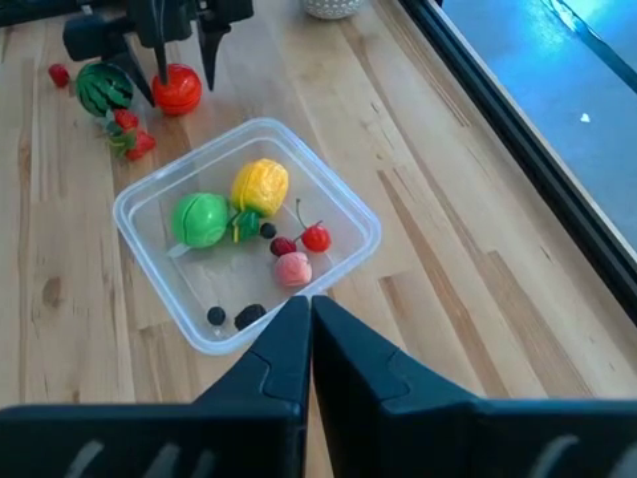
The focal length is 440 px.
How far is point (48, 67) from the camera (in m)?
0.543
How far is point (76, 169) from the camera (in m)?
0.460
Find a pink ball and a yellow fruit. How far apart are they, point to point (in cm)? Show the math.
Pink ball: at (292, 264), depth: about 37.4 cm
Yellow fruit: at (259, 187), depth: about 39.2 cm
Gap across the image: about 7.4 cm
Depth gap = 39.2 - 37.4 = 1.8 cm
Total distance = sqrt(gap across the image^2 + depth gap^2) = sqrt(7.4^2 + 1.8^2) = 7.6 cm
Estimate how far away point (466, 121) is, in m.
0.469
